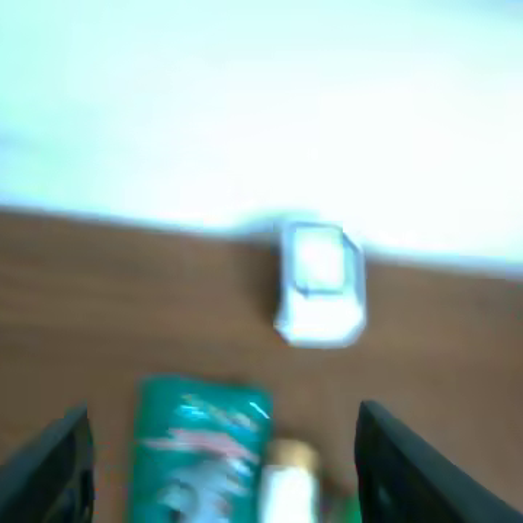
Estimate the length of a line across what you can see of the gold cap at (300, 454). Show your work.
Physical span ~ 5.0 cm
Opposite edges: (269, 449), (318, 458)
Span in the image = sqrt((318 - 269)**2 + (458 - 449)**2) = 50 px
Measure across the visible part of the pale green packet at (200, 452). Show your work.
Physical span ~ 13.4 cm
Opposite edges: (133, 447), (262, 458)
Span in the image = sqrt((262 - 133)**2 + (458 - 447)**2) = 129 px
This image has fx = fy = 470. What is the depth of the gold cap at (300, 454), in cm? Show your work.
Depth = focal length * physical span / span in the image = 470 * 5.0 / 50 = 47.0 cm
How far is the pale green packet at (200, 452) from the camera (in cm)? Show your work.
Depth = focal length * physical span / span in the image = 470 * 13.4 / 129 = 48.8 cm
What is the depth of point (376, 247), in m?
0.672
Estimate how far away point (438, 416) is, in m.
0.577
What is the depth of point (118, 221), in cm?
62.4
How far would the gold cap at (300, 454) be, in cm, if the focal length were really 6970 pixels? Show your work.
Depth = focal length * physical span / span in the image = 6970 * 5.0 / 50 = 697.0 cm
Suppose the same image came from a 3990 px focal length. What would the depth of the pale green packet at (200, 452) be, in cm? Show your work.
Depth = focal length * physical span / span in the image = 3990 * 13.4 / 129 = 414.5 cm
